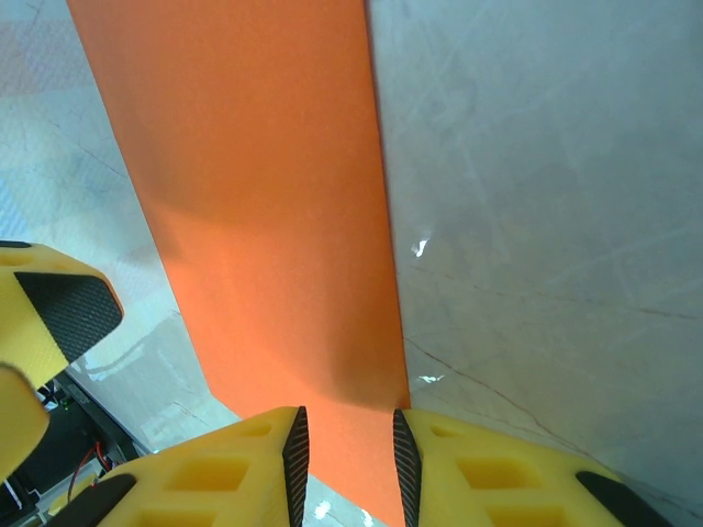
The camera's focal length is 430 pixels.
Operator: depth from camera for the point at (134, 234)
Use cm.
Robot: 14.8
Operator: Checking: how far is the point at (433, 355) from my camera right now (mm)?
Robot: 77
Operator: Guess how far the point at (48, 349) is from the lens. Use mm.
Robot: 118
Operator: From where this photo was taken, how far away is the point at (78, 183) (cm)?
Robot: 16.5
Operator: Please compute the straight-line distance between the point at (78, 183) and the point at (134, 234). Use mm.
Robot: 40
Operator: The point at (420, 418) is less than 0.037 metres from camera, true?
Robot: no
